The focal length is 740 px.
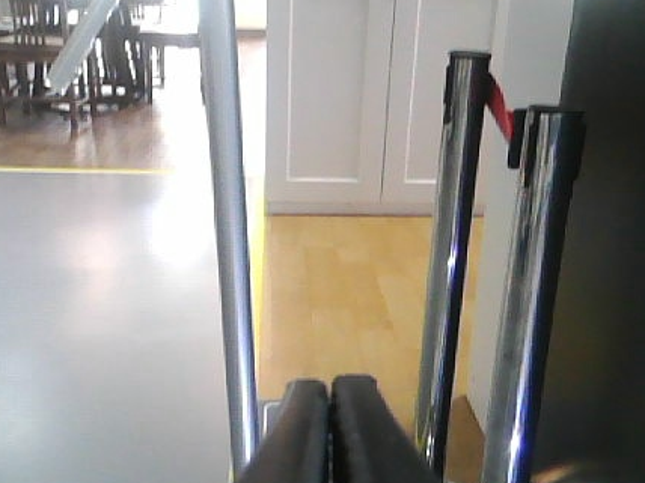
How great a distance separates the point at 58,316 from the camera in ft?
7.02

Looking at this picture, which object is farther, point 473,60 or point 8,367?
point 8,367

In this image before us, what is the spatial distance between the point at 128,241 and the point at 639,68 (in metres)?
2.07

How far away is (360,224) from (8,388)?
132.3cm

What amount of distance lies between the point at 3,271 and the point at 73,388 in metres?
0.76

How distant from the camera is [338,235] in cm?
261.8

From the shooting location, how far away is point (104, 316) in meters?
2.14

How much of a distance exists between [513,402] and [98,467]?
101.1cm

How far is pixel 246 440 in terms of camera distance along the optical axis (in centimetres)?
57.9

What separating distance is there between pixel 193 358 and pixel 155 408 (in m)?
0.23

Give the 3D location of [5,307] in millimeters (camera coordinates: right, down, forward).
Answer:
(-922, 193, 2189)

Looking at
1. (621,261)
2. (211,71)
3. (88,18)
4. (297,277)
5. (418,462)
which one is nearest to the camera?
(418,462)

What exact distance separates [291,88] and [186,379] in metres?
1.13

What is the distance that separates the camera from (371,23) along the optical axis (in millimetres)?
2451

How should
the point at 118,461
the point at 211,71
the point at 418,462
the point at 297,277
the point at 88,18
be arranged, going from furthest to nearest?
the point at 297,277 > the point at 118,461 > the point at 211,71 > the point at 88,18 > the point at 418,462

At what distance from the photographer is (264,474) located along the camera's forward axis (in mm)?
86

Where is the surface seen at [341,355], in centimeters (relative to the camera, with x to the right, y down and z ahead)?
(4.8, 29.2, 189.6)

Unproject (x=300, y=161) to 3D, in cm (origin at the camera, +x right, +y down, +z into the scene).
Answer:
(-7.6, -27.8, 258.7)

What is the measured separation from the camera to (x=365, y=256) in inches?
95.70

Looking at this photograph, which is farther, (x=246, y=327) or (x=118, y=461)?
(x=118, y=461)

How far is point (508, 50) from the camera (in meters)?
1.50

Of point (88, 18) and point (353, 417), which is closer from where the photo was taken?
point (353, 417)

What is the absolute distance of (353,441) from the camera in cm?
9.4
